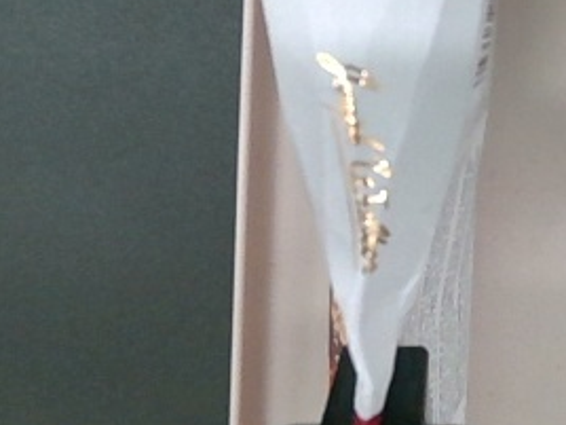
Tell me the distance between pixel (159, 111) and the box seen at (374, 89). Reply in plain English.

I get 5.7 inches.

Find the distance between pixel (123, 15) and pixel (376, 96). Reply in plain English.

They're about 5.8 inches apart.

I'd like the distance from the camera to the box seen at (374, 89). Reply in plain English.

4.9 inches from the camera.

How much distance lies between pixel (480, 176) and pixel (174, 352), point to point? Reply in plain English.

4.4 inches or so.

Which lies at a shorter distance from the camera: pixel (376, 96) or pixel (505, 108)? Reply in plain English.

Pixel (376, 96) is nearer the lens.

